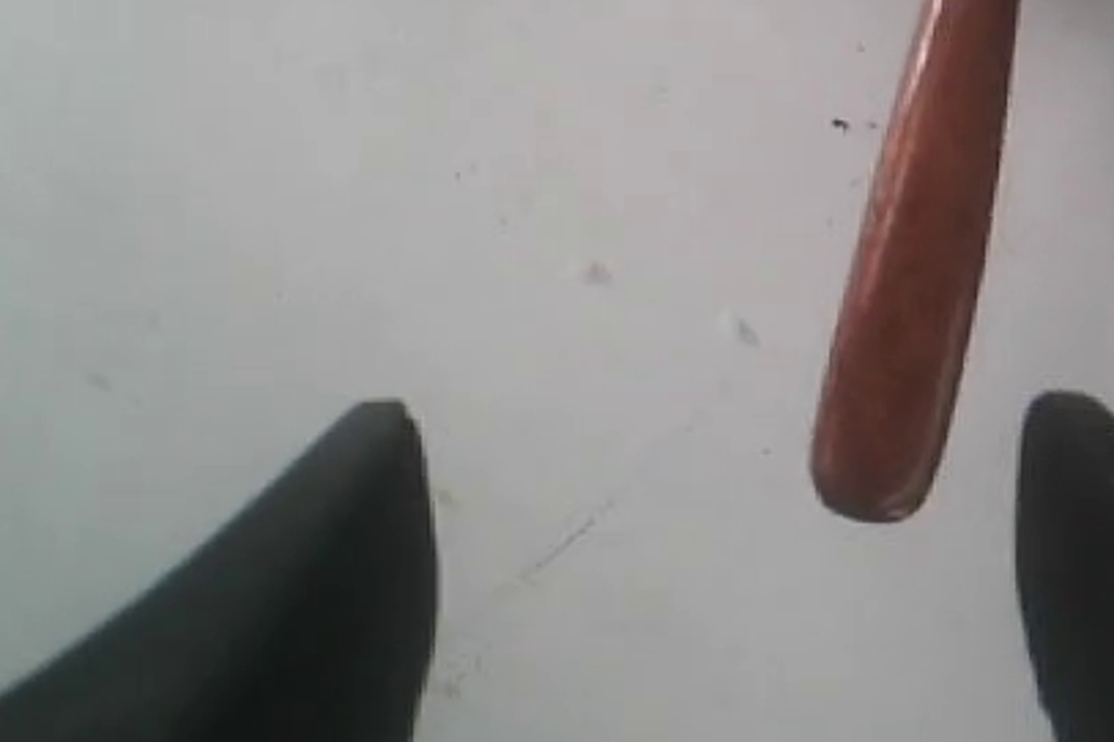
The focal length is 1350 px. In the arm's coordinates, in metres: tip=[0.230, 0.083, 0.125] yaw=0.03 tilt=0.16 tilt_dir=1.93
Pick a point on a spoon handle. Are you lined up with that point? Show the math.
Spoon handle: pixel (904, 327)
Where the gripper would land: (743, 255)
Gap right in the image ≈ 0.019 m
Gap up in the image ≈ 0.013 m (measured parallel to the ground, though from here the point appears below the landing spot)
Image right, in the arm's axes = (cos(yaw), sin(yaw)) = (cos(0.03), sin(0.03)) = (1.000, 0.030)
Image up, in the arm's axes = (-sin(yaw), cos(yaw)) = (-0.030, 1.000)
Move = gap right × image right + gap up × image up = 0.019 × (1.000, 0.030) + 0.013 × (-0.030, 1.000) = (0.019, 0.014) m
Goal = tip + move = (0.230, 0.083) + (0.019, 0.014) = (0.249, 0.097) m
Length of the move = √(0.019² + 0.014²) = 0.024 m
Lined up (within 0.02 m)? 0.024 ≥ 0.02, so no
